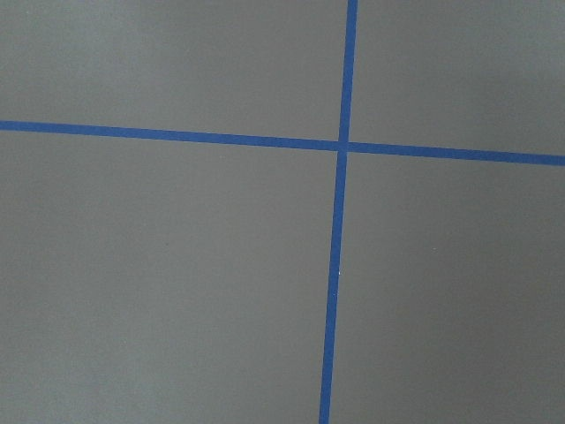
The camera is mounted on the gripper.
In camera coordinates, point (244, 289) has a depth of 0.42 meters.
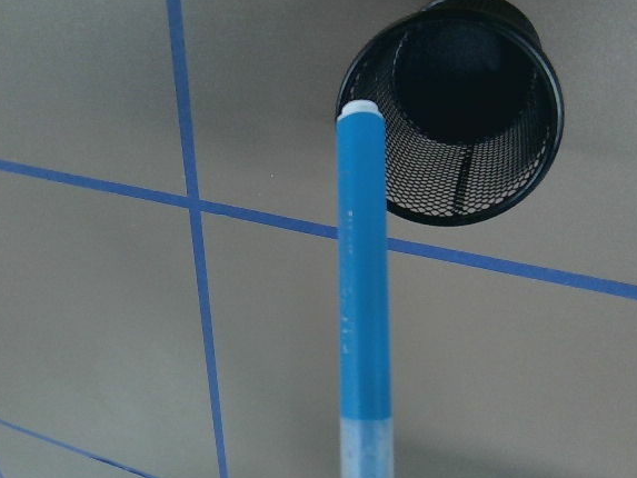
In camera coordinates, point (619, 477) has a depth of 0.40 meters.
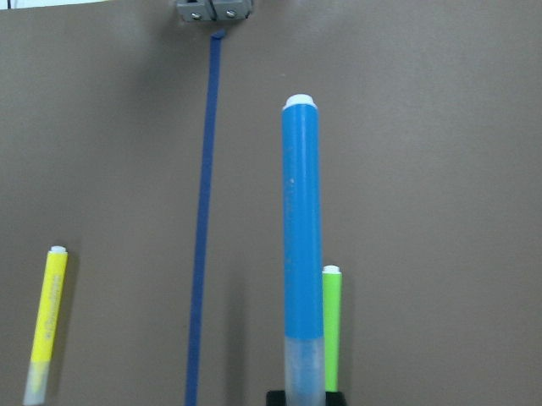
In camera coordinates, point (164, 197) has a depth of 0.35 meters.
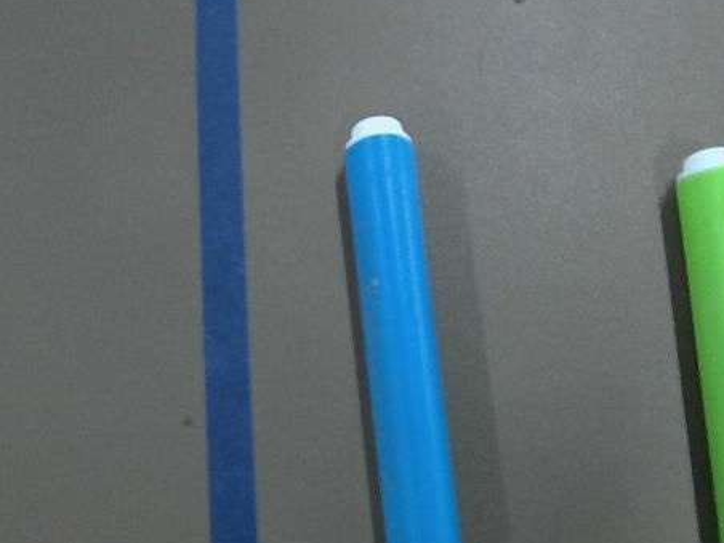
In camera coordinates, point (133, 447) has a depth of 0.16 meters.
